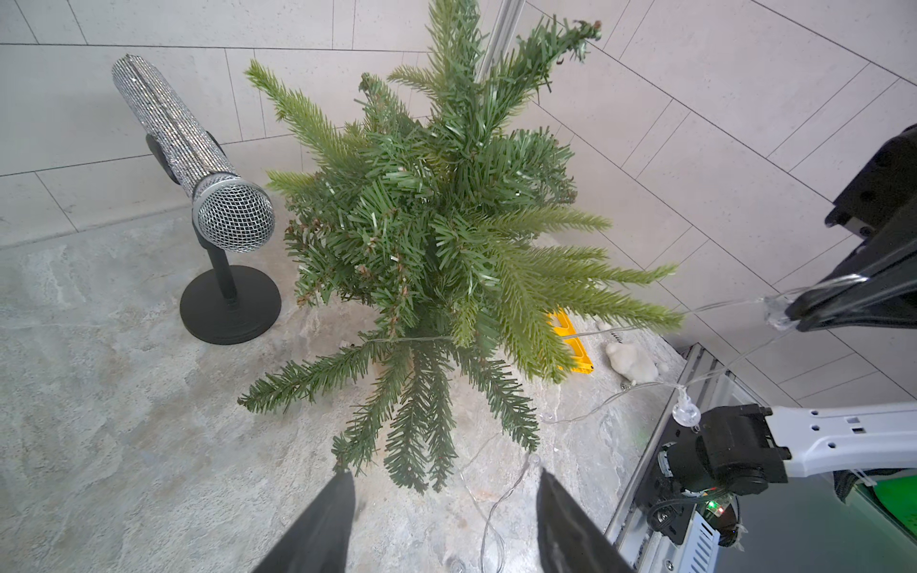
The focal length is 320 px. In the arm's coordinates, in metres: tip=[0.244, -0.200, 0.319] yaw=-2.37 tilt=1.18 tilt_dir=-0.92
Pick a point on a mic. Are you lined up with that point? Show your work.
Mic: at (233, 216)
Spot straight below the gripper: (358, 555)
Gap right in the picture ≈ -0.133 m
Gap up in the picture ≈ 0.163 m
Picture right, in the arm's axes = (cos(yaw), sin(yaw)) = (cos(-2.37), sin(-2.37)) = (-0.717, -0.697)
Picture up, in the arm's axes = (-sin(yaw), cos(yaw)) = (0.697, -0.717)
Move = gap right * picture right + gap up * picture up = -0.133 * (-0.717, -0.697) + 0.163 * (0.697, -0.717) = (0.209, -0.024) m
New position = tip + move = (0.244, -0.200) + (0.209, -0.024) = (0.453, -0.224) m
Distance to move = sqrt(0.209^2 + (-0.024)^2) = 0.210 m
Lined up (within 0.02 m)? 0.210 >= 0.02, so no
